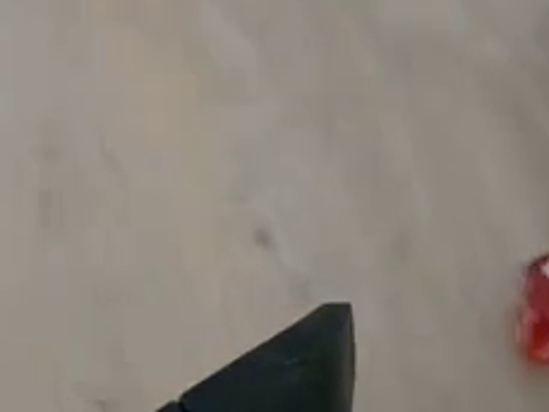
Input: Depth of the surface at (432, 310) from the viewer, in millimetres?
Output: 125
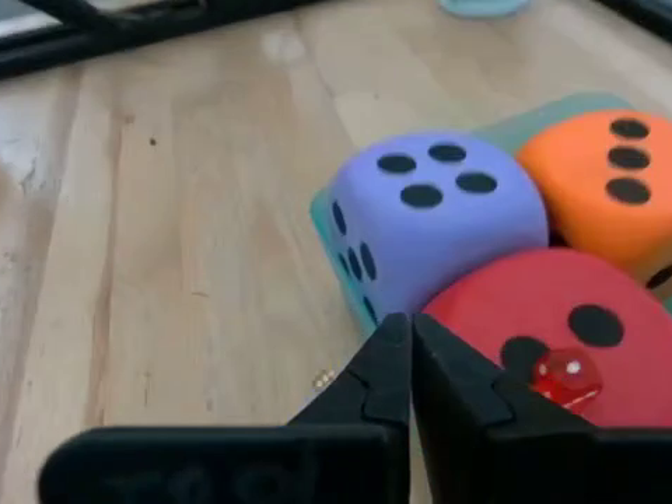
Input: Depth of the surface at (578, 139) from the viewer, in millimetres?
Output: 198
